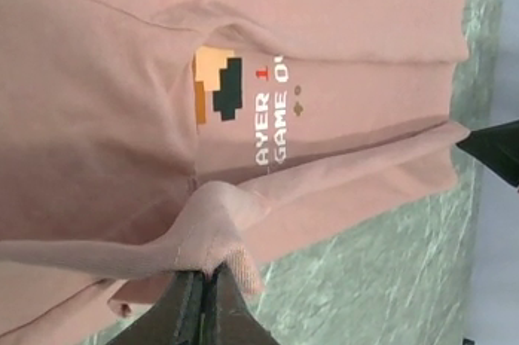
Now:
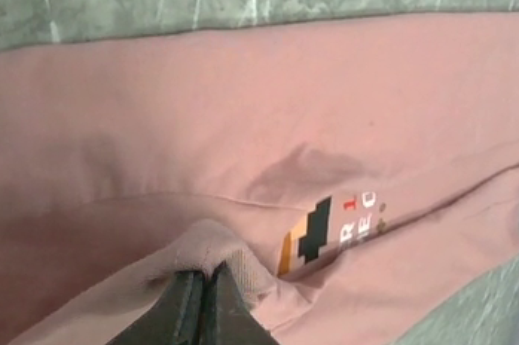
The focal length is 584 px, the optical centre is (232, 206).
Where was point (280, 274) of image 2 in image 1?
[196, 121]
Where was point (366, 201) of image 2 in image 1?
[279, 76]
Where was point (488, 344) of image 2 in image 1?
[439, 290]
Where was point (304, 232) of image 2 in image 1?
[217, 87]
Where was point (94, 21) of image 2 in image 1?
out of view
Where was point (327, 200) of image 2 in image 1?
[238, 59]
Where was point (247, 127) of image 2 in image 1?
out of view
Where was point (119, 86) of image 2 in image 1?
out of view
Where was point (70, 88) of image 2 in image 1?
out of view
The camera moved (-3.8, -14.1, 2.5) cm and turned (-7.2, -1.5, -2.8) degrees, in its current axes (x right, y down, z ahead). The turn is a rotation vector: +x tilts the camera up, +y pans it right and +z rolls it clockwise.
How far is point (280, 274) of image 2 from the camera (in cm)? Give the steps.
In image 1: (196, 121)
Lens distortion: small
Without the rotation = (196, 121) rotated by (7.2, 1.5, 2.8) degrees = (217, 43)
Disparity in y = 43 - 274 = -231 px
Pixels from centre = 43 - 206 = -163 px
Depth = (focal length * move down - pixels from centre * move ahead) / disparity = (584 * (-14.1) - (-163) * 2.5) / (-231) = (-8234.4 - (-407.5)) / (-231) = -7826.9 / (-231) = 33.9 cm
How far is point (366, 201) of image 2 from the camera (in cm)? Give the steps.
In image 1: (279, 76)
Lens distortion: small
Without the rotation = (279, 76) rotated by (7.2, 1.5, 2.8) degrees = (305, -1)
Disparity in y = -1 - 201 = -202 px
Pixels from centre = -1 - 206 = -207 px
Depth = (focal length * move down - pixels from centre * move ahead) / disparity = (584 * (-14.1) - (-207) * 2.5) / (-202) = (-8234.4 - (-517.5)) / (-202) = -7716.9 / (-202) = 38.2 cm
